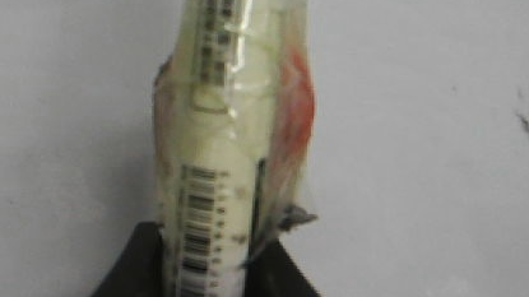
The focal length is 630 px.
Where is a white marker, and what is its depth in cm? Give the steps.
Location: (219, 83)
Endpoints: (156, 105), (274, 120)
Size in the image = √((274 − 156)² + (120 − 105)²) = 119 px
Actual size ≈ 1.8 cm
Distance from the camera = focal length × actual size ÷ size in the image = 630 × 1.8 ÷ 119 = 9.5 cm
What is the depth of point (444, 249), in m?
0.196
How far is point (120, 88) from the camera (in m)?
0.157
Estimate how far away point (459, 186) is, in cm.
19.0
